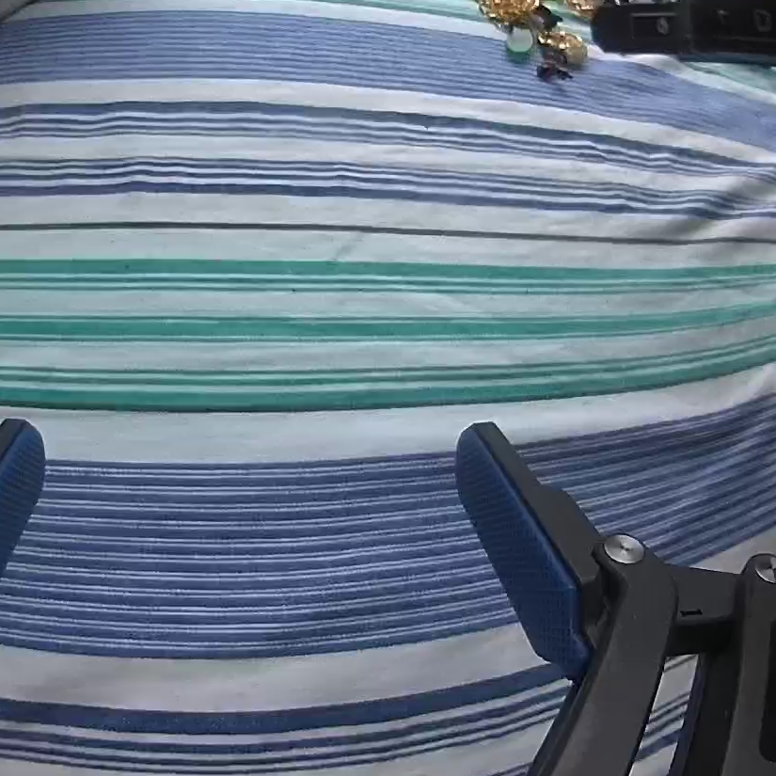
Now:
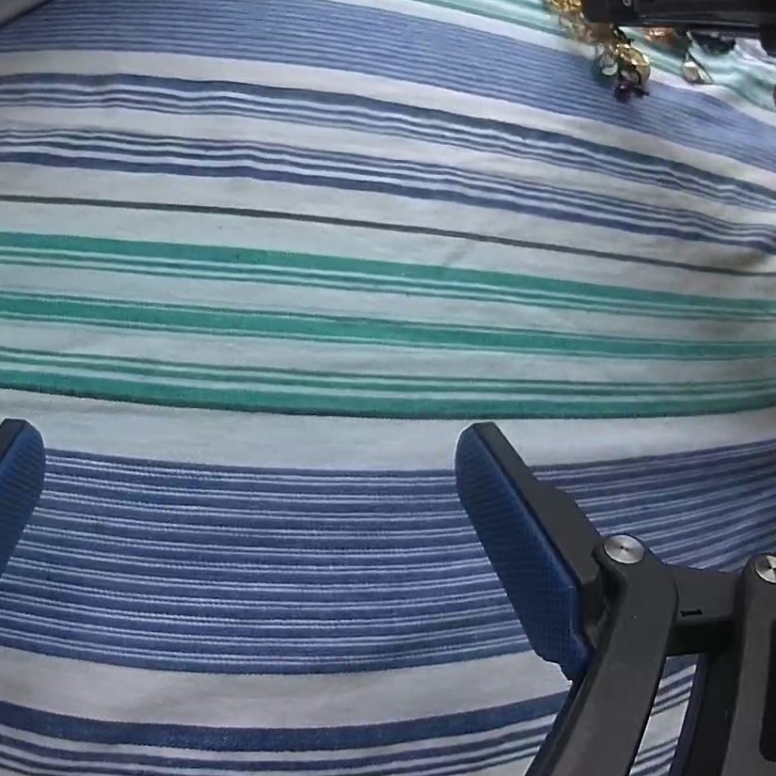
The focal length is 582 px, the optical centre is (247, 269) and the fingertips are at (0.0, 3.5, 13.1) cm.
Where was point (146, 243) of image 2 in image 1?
[46, 261]
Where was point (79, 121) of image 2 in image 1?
out of view
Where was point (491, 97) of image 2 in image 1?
[394, 89]
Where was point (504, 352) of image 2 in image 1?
[395, 341]
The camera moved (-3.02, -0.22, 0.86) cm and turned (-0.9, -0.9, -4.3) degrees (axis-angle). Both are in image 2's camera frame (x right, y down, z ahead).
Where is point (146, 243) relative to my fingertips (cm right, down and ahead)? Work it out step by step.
Match in image 1: (46, 261)
Lens distortion: too large to triangulate
Depth by eye ~ 16.4 cm
Right of the camera = (x - centre x) * depth / focal length = (146 - 247) * 16.4 / 582 = -2.8 cm
Down from the camera = (y - centre y) * depth / focal length = (243 - 269) * 16.4 / 582 = -0.7 cm
From the fingertips = (right, down, depth) - fingertips = (-2.8, -0.7, 16.4) - (0.0, 3.5, 13.1) = (-2.8, -4.2, 3.3) cm
Would the fingertips close on that exact spot? no
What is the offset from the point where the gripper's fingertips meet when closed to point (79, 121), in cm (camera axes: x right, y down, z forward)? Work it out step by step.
Match in image 1: out of view, so can't triangulate
Depth by eye ~ 18.5 cm
Right of the camera ~ -5.6 cm
Down from the camera ~ -5.0 cm
From the fingertips = (right, down, depth) - fingertips = (-5.6, -5.0, 18.5) - (0.0, 3.5, 13.1) = (-5.6, -8.5, 5.4) cm
Would the fingertips close on that exact spot? no
